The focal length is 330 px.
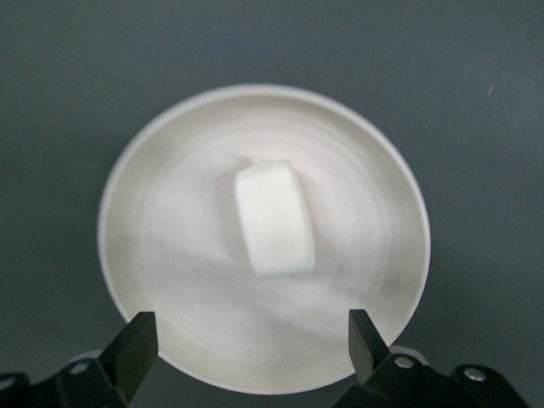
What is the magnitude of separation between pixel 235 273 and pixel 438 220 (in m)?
0.140

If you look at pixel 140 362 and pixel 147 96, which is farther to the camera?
pixel 147 96

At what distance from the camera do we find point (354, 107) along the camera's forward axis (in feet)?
0.659

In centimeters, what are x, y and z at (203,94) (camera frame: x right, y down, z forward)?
(-4.4, -7.1, 20.5)

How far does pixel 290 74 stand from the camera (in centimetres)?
19.9

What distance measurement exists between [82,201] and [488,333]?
304 mm

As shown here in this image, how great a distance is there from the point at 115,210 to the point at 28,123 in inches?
3.42

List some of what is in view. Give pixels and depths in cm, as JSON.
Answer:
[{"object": "plate", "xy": [170, 254], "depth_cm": 22.4}, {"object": "bun", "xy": [274, 218], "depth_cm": 21.2}]

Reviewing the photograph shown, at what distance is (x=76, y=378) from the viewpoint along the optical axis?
0.101 m

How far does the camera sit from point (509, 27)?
18.4 cm

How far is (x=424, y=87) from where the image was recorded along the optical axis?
19.5 cm

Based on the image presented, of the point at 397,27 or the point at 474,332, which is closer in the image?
the point at 397,27

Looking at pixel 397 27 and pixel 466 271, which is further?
pixel 466 271

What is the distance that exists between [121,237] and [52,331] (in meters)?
0.120

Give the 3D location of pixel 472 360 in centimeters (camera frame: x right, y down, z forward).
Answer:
(14.6, 11.4, 24.2)

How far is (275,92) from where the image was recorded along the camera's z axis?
7.09 inches

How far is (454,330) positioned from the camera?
237 mm

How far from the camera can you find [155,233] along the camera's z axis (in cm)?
21.8
